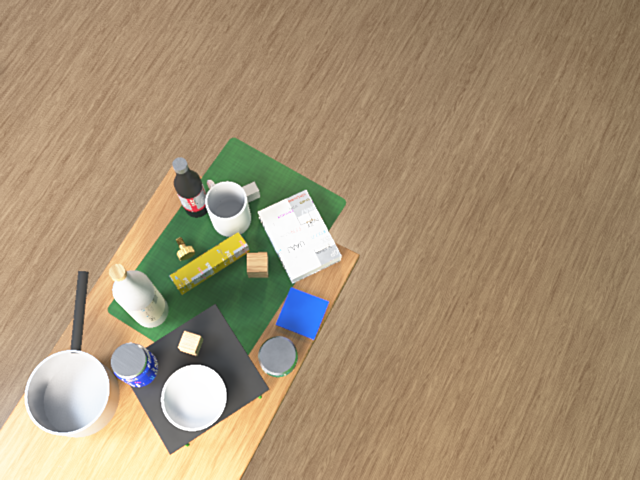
What depth does the camera see the mug seen at (228,206) at (m)? Roughly is fine.
1.7
What distance is the bottle seen at (189,189) from the camera at (m)? Roughly is fine.
1.6
Which sits further from the lens, the spot at (213,144) or the pot seen at (73,384)?
spot at (213,144)
What's the range from the camera to the can seen at (278,356) (m)? Roughly is fine.
1.6
